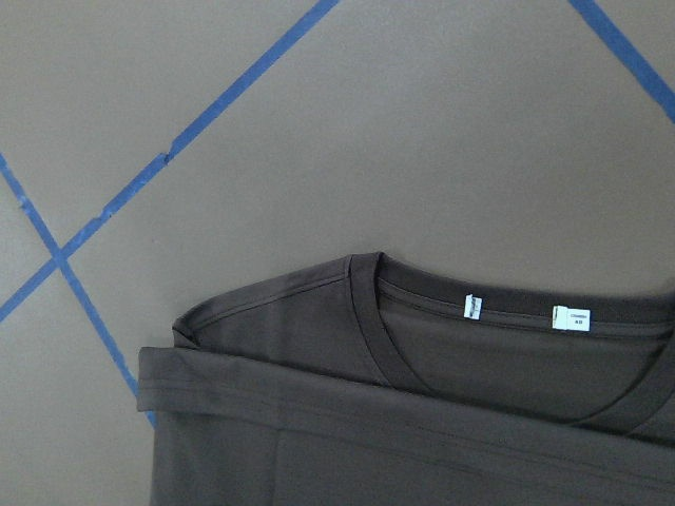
the spot at pixel <185, 129> depth (from camera): 0.349 meters.
true distance the spot at pixel <43, 62> to the spot at pixel <331, 309>: 0.307 meters.
range to the spot at pixel <171, 417>: 0.360 meters.
the spot at pixel <43, 62> distance from lens: 0.389 meters.
distance camera to the spot at pixel <331, 309>: 0.322 meters.
